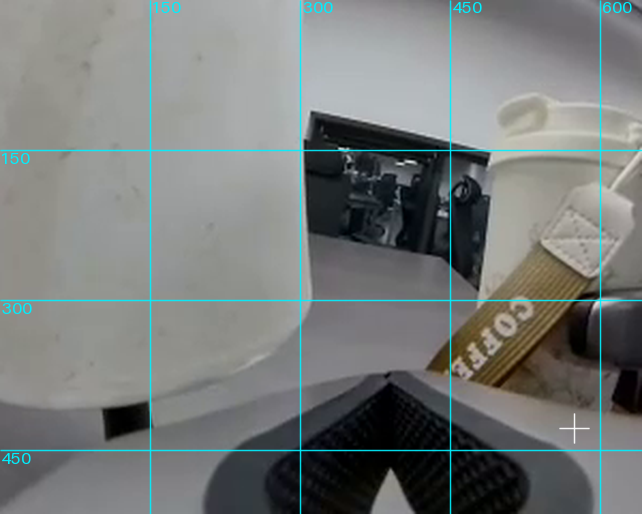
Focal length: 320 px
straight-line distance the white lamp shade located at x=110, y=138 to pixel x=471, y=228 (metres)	1.80
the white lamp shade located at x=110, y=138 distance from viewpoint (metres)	0.07
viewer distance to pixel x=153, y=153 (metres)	0.08
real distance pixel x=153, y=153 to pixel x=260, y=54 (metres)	0.05
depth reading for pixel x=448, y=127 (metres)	1.83
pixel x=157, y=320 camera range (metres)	0.09
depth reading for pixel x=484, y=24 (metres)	1.64
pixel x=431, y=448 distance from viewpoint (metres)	0.08
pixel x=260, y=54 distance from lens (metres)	0.10
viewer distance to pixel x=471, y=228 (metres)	1.64
